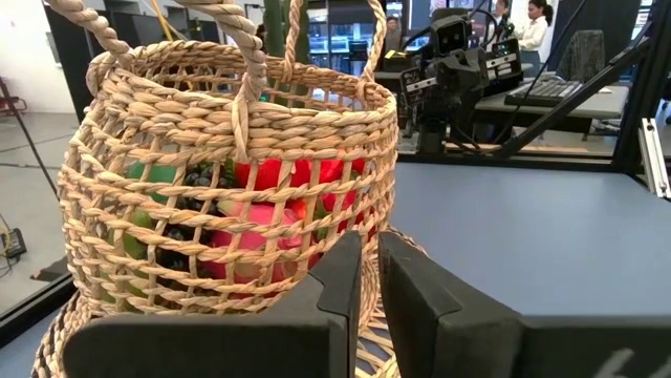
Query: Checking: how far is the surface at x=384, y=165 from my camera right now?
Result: 10.7in
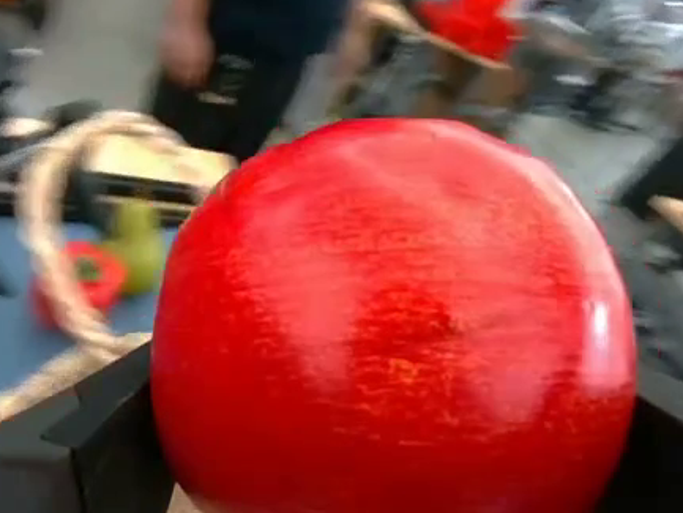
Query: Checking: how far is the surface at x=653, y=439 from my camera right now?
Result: 2.7in
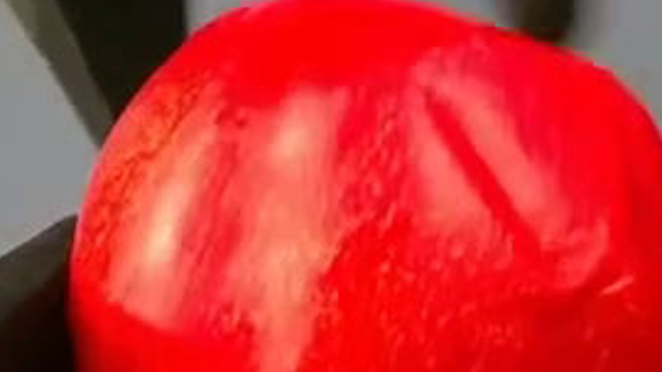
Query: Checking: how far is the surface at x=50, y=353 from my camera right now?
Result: 3.3in
